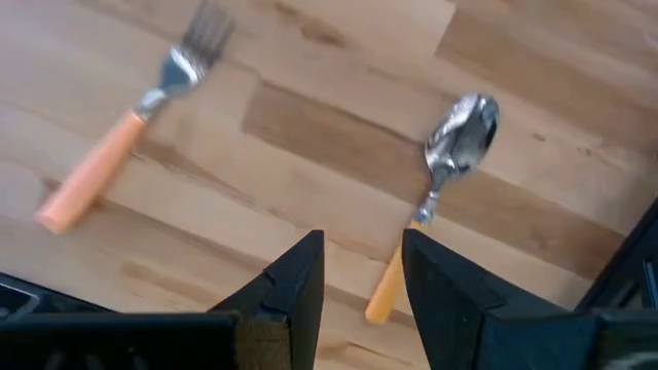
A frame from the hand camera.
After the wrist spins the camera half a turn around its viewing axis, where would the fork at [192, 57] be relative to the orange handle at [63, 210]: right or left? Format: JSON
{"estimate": "left"}
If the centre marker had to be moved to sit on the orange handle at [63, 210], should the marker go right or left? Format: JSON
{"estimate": "left"}
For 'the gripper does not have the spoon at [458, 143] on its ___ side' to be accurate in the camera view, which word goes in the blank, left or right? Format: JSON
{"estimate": "left"}
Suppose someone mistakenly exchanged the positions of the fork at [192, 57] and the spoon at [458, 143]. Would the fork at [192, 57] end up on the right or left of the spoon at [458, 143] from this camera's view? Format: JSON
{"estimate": "right"}
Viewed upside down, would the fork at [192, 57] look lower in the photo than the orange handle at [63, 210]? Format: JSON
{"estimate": "yes"}
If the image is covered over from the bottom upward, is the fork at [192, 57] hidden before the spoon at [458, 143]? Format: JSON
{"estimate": "no"}
